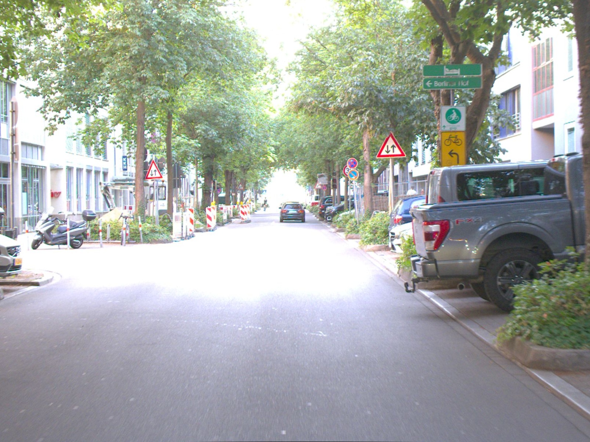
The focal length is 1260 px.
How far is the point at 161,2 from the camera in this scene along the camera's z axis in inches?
1706

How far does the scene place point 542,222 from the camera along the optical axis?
15.9 meters

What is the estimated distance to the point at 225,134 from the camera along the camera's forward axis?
70727 millimetres

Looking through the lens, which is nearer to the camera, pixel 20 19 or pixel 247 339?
pixel 247 339

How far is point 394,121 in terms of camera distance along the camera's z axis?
3493 cm

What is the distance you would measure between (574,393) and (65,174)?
5602cm

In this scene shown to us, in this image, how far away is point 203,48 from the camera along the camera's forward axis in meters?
43.1

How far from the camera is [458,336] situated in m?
14.2

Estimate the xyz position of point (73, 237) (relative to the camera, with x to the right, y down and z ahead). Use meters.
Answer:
(-7.22, 0.53, 41.29)

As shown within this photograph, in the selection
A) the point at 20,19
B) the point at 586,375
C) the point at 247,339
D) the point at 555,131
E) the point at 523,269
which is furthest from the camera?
the point at 555,131

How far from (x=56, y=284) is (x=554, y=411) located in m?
14.9

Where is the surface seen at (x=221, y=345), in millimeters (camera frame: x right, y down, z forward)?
(-760, 1282, 13059)

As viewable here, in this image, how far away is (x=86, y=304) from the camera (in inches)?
729

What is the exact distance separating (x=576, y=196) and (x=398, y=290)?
5091 millimetres

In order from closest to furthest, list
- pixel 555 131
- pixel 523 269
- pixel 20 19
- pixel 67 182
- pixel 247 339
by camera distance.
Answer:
1. pixel 247 339
2. pixel 523 269
3. pixel 20 19
4. pixel 555 131
5. pixel 67 182

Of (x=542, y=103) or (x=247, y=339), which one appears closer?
(x=247, y=339)

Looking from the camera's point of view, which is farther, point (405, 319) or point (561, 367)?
point (405, 319)

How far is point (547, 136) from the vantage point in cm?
4558

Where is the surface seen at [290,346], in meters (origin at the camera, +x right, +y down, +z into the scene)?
(-0.05, 1.29, 13.06)

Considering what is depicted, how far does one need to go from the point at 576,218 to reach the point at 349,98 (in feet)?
66.1

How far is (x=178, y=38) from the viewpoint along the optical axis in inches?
1667

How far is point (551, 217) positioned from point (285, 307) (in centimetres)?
391

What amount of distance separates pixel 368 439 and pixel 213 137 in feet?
214
